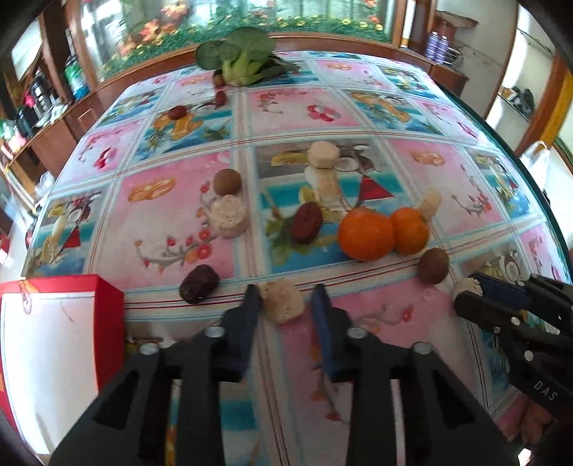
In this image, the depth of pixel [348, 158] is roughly 188 mm.
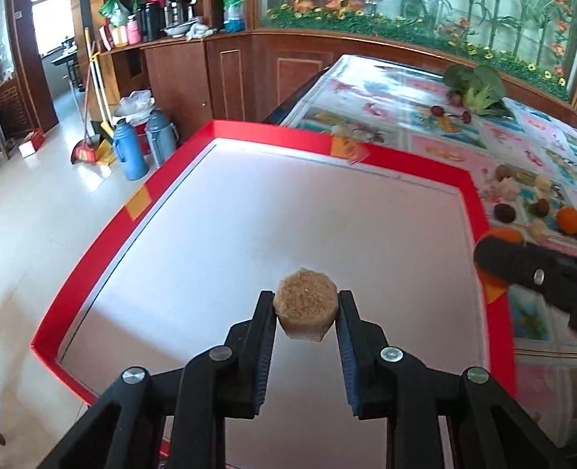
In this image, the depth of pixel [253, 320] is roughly 98 mm.
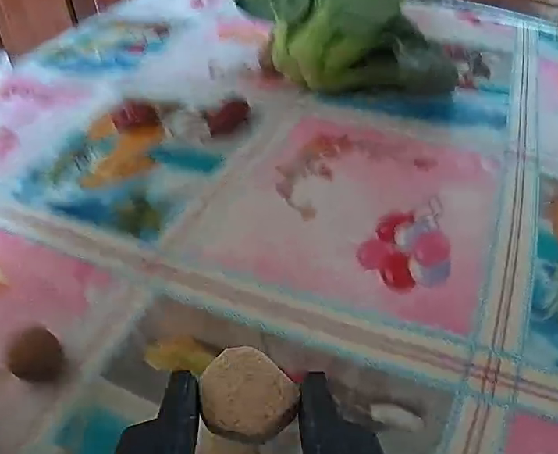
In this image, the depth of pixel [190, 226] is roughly 224 mm.
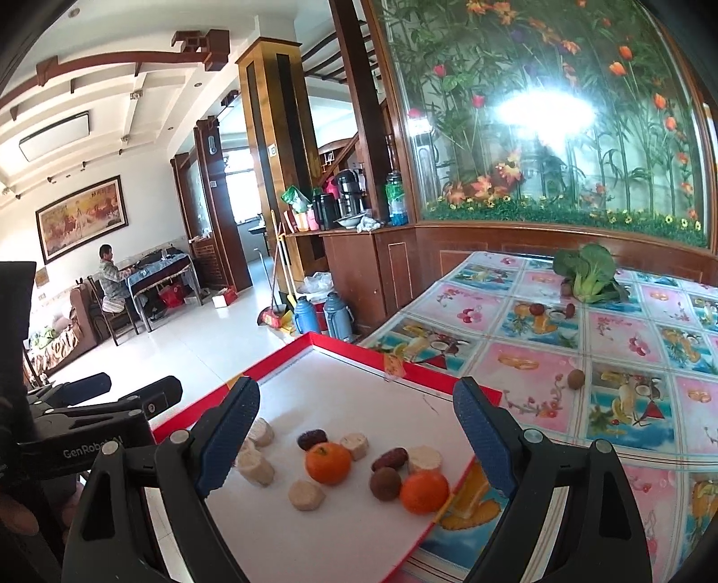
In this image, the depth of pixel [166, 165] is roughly 3531 mm.
